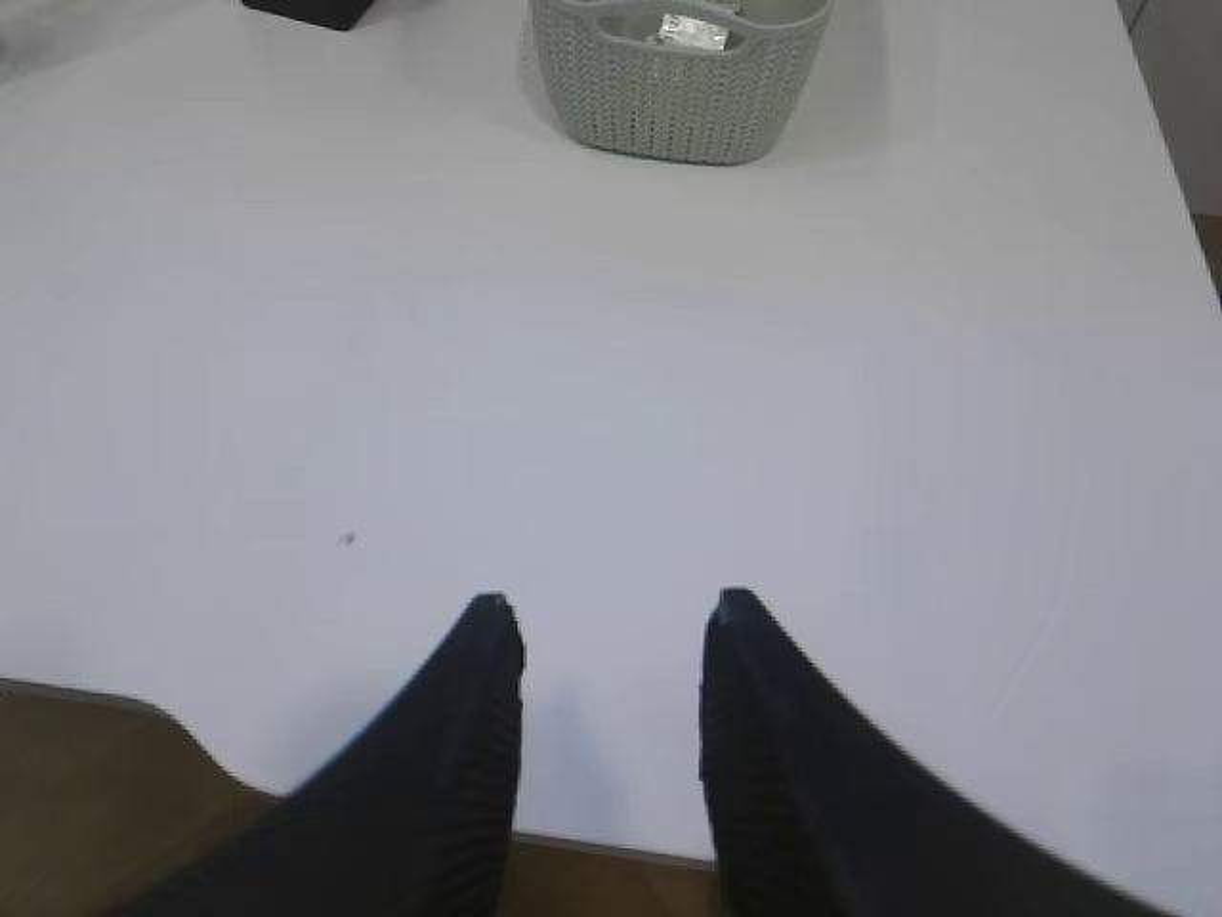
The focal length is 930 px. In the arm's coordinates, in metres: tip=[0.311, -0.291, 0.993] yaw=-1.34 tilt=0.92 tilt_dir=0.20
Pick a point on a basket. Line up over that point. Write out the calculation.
Basket: at (634, 96)
Spot straight below the gripper: (569, 812)
Offset right in the picture ≈ 0.031 m
Offset up in the picture ≈ 0.334 m
Picture right, in the arm's axes = (cos(yaw), sin(yaw)) = (cos(-1.34), sin(-1.34)) = (0.229, -0.973)
Picture up, in the arm's axes = (-sin(yaw), cos(yaw)) = (0.973, 0.229)
Move = offset right × picture right + offset up × picture up = 0.031 × (0.229, -0.973) + 0.334 × (0.973, 0.229) = (0.332, 0.046) m
Target = tip + move = (0.311, -0.291) + (0.332, 0.046) = (0.643, -0.245) m
Distance to move = √(0.332² + 0.046²) = 0.335 m
Lined up to begin with (within 0.02 m)? 0.335 ≥ 0.02, so no
